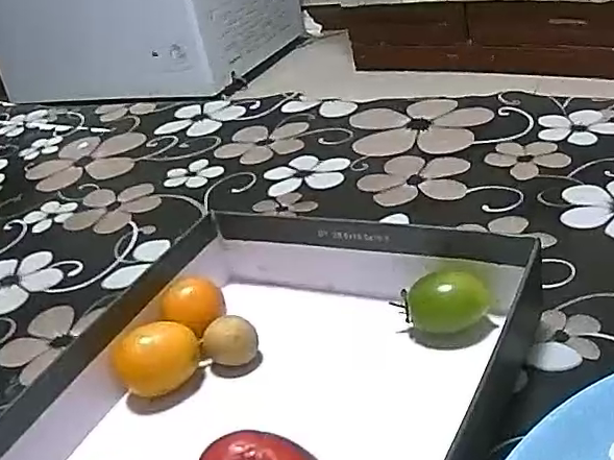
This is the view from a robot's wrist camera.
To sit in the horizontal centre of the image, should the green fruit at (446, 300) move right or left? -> left
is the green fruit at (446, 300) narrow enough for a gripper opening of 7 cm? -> Yes.
